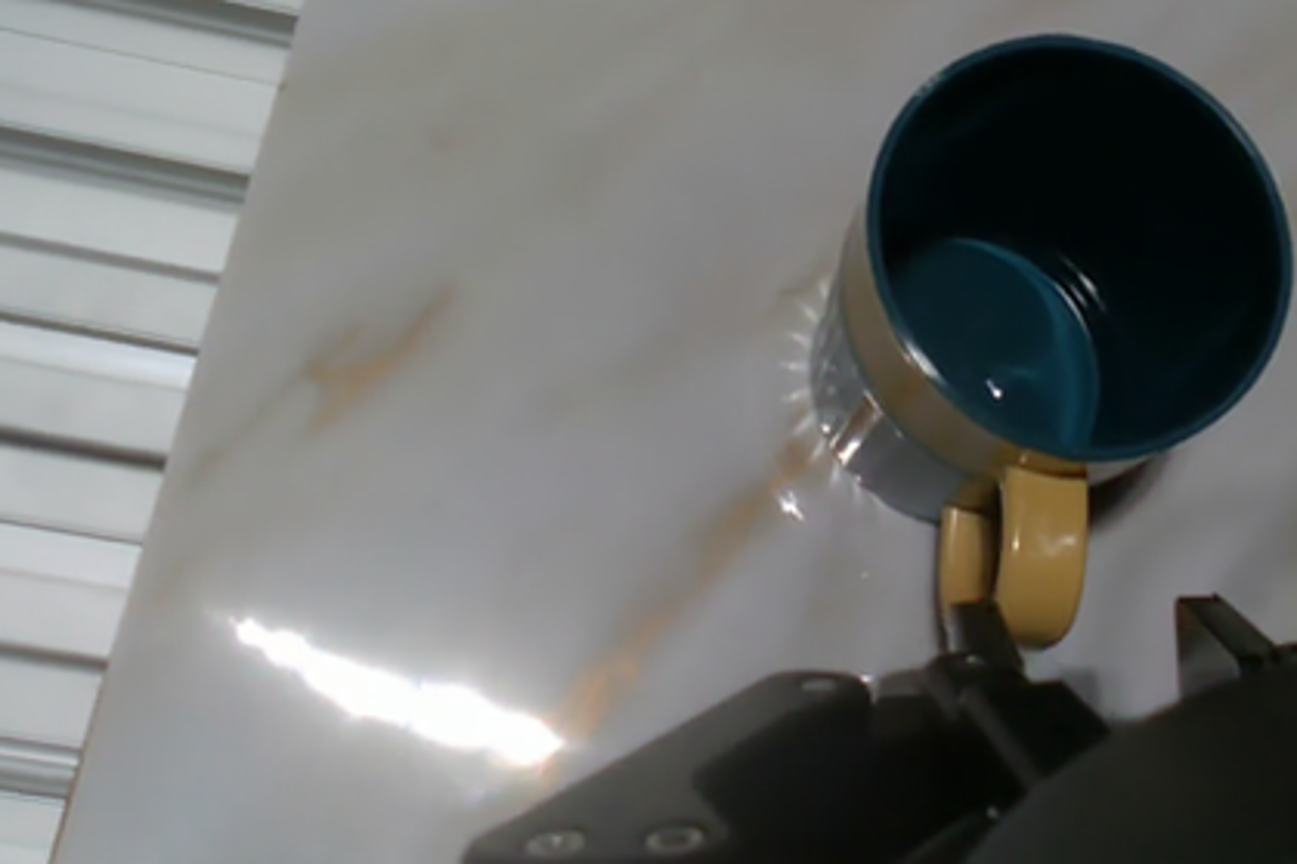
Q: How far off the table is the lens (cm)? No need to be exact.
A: 34 cm
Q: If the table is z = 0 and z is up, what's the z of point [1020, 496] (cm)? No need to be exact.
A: 9 cm
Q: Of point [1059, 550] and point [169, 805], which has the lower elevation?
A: point [169, 805]
